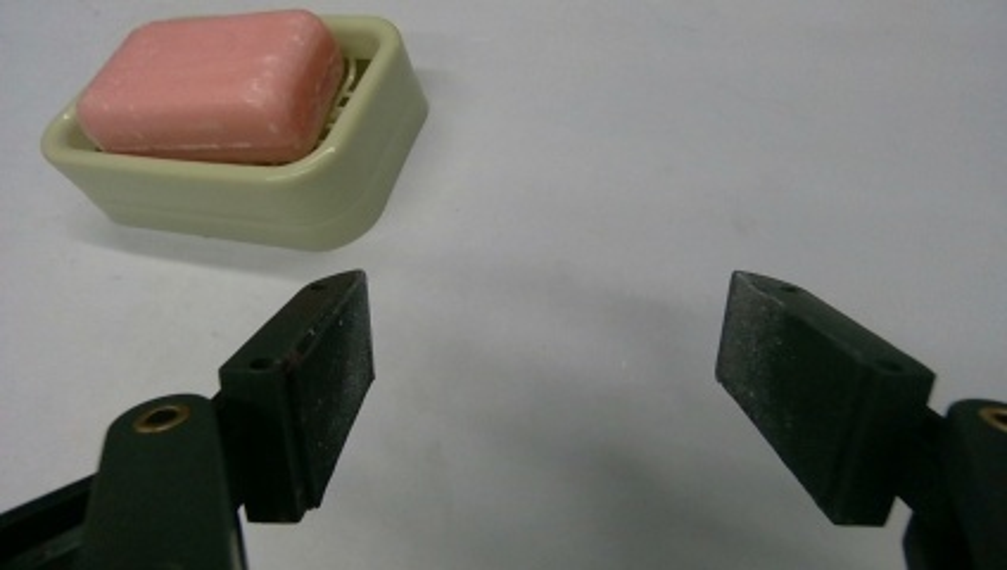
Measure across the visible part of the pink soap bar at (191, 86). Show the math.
Physical size ≈ 7.9 cm
Edges: (89, 86), (338, 86)
Apparent size = 338 − 89 = 249 px
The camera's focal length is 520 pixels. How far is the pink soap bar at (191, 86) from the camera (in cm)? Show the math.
Depth = focal length × physical size / apparent size = 520 × 7.9 / 249 = 16.5 cm
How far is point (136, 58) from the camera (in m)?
0.174
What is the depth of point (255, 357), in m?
0.070
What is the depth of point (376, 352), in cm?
15.3
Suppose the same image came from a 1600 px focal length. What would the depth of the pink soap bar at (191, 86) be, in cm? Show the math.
Depth = focal length × physical size / apparent size = 1600 × 7.9 / 249 = 50.8 cm
